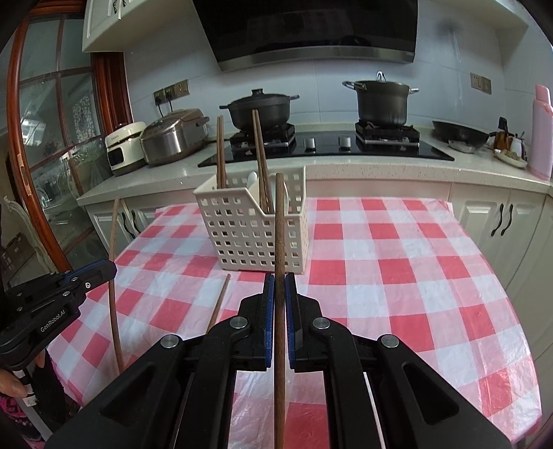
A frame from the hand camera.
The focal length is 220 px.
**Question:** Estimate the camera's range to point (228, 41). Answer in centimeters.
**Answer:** It's 68.6 centimeters away.

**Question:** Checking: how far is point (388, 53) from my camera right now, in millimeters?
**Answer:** 647 millimeters from the camera.

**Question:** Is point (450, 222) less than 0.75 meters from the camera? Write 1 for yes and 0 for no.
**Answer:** 1

